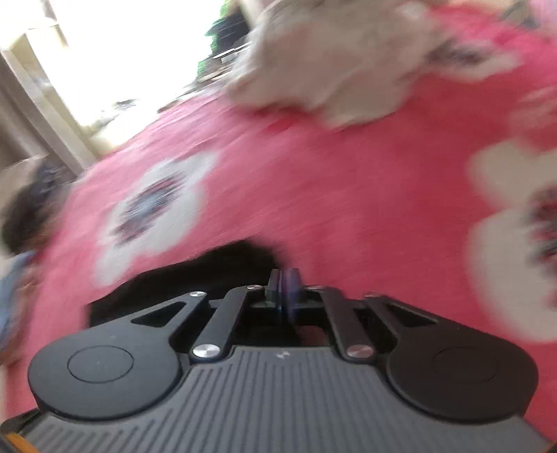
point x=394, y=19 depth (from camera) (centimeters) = 26.5
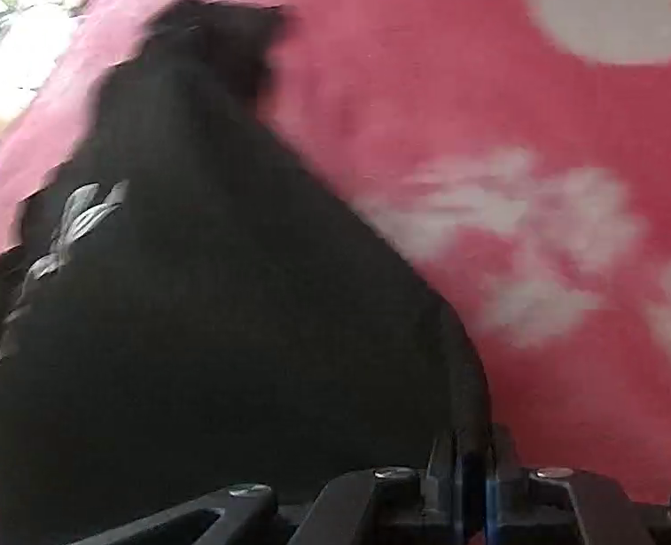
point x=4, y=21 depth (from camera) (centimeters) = 213.6
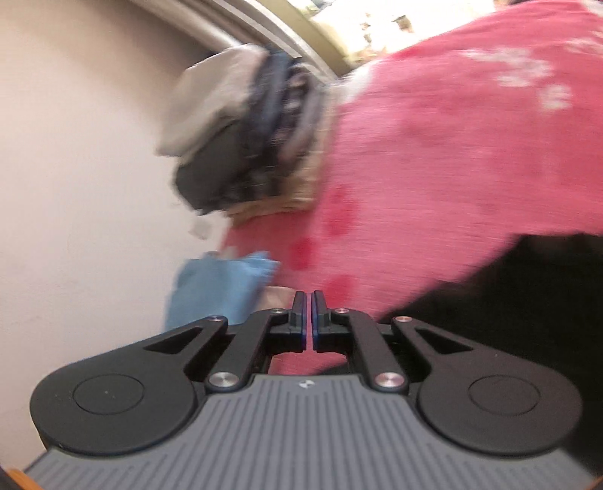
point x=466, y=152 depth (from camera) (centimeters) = 22.1
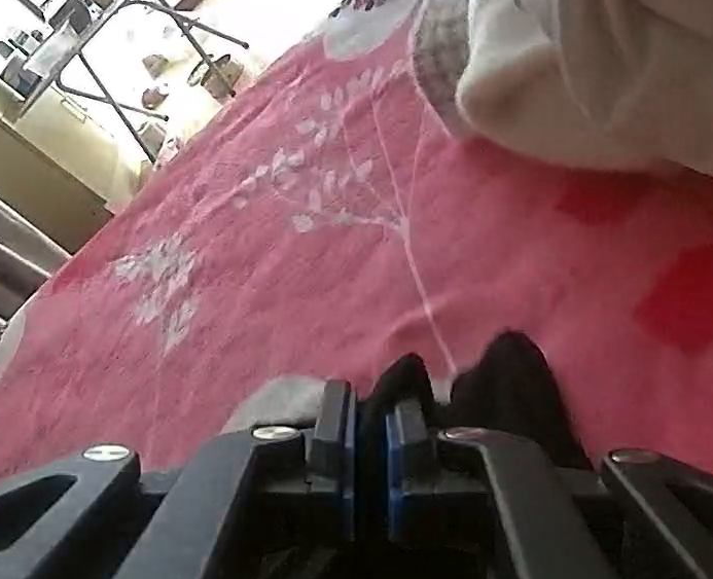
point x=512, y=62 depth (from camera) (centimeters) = 28.9
